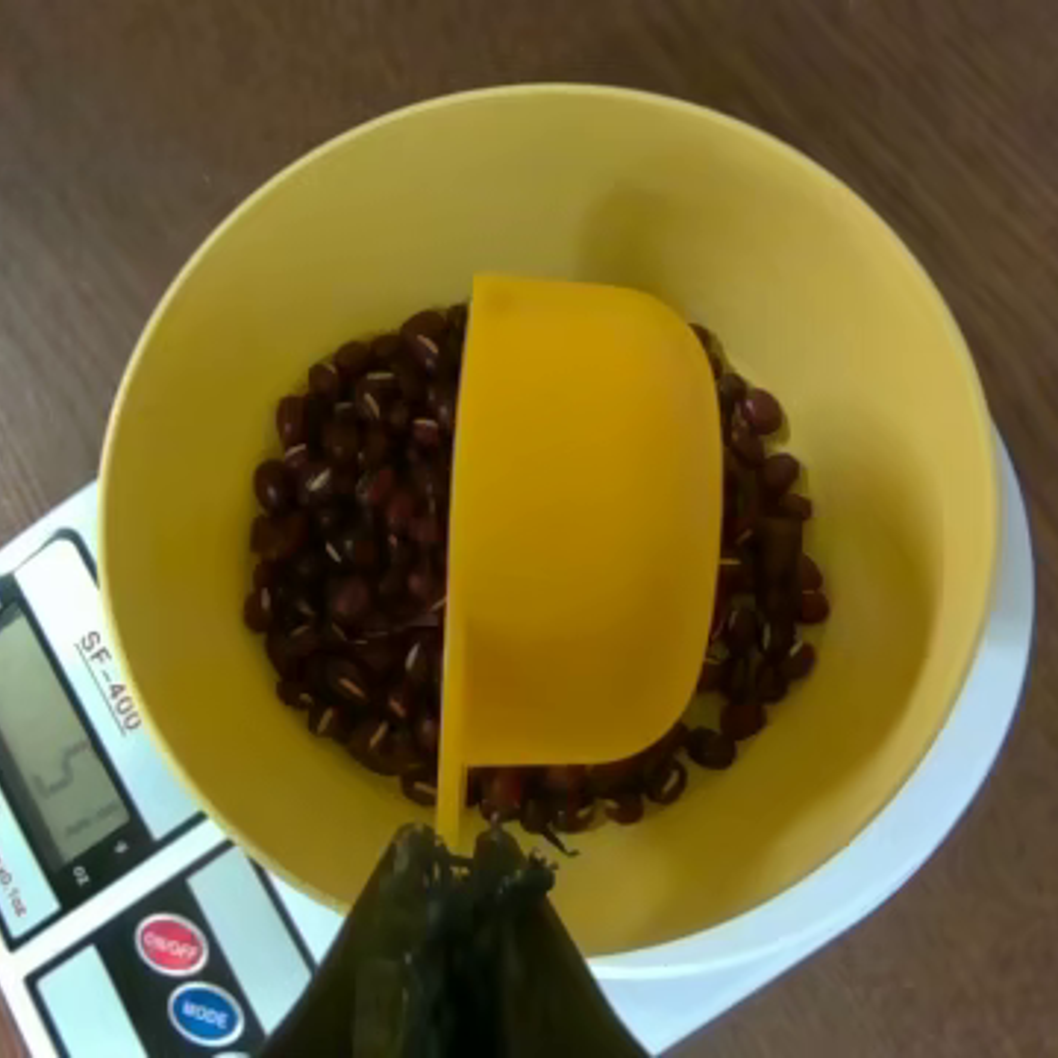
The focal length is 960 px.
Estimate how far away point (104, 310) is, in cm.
23.6
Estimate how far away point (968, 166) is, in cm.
21.8
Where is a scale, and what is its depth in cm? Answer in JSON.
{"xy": [151, 944], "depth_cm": 18.3}
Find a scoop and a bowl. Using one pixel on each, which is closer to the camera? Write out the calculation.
Scoop: pixel (586, 442), depth ≈ 10.6 cm
Bowl: pixel (562, 180), depth ≈ 15.0 cm
Compare the depths: 10.6 < 15.0
Closer to the camera: scoop
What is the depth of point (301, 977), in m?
0.176
